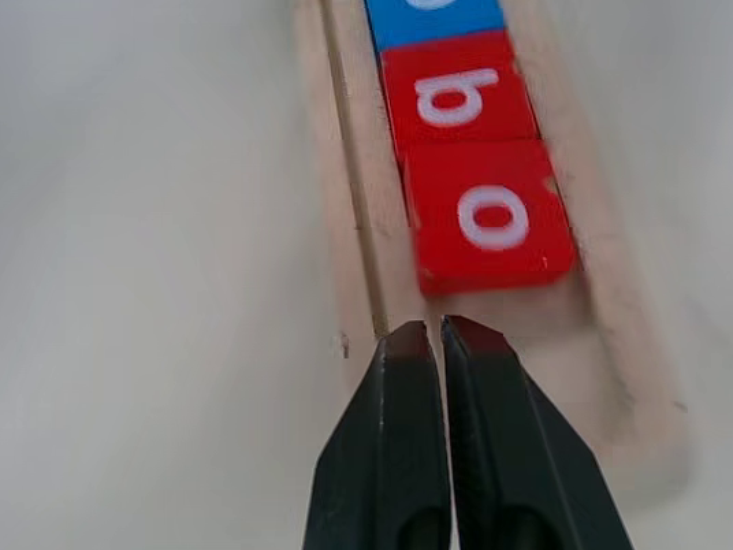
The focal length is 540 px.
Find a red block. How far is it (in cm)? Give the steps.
Position in the image: (490, 227)
Edge pixels: (411, 222), (562, 206)
Apparent size = √((562 − 411)² + (222 − 206)²) = 152 px
Physical size ≈ 3.1 cm
Depth = focal length × physical size ÷ apparent size = 540 × 3.1 ÷ 152 = 11.0 cm
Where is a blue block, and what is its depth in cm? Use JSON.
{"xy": [417, 4], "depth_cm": 13.2}
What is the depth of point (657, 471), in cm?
10.5
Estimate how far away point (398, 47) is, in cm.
12.7
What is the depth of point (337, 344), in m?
0.127
